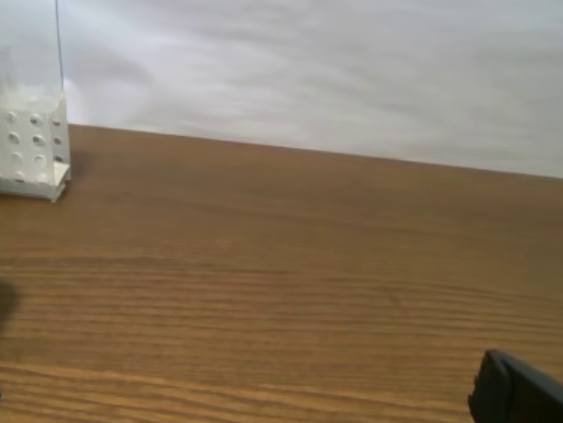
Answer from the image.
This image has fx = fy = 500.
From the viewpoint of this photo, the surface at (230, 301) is 37 cm away.
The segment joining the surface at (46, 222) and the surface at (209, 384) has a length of 22 cm.
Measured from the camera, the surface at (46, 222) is 42 cm away.
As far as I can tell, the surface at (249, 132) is 63 cm from the camera.
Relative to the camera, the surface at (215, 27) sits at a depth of 56 cm.
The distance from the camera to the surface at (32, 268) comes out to 37 cm.
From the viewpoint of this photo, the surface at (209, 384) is 30 cm away.
